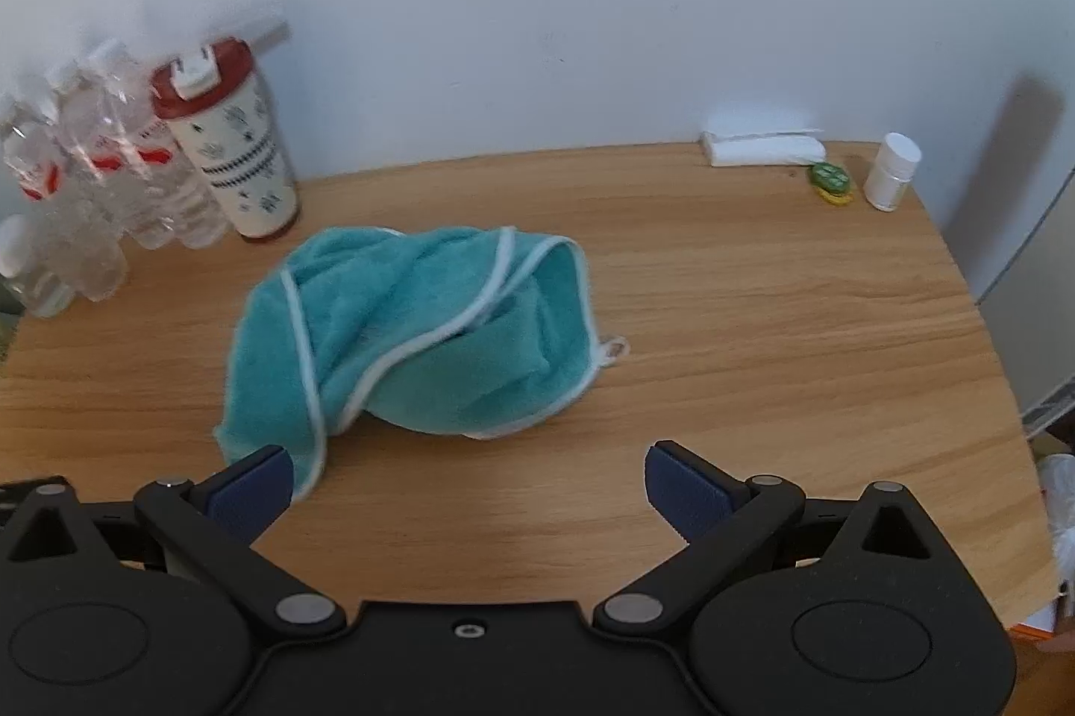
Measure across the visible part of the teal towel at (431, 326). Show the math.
True size: about 26.9 cm
Opposite edges: (226, 390), (587, 279)
Size in the image = sqrt((587 - 226)^2 + (390 - 279)^2) = 378 px
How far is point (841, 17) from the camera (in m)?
0.381
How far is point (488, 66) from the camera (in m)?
0.451
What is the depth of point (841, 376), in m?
0.366
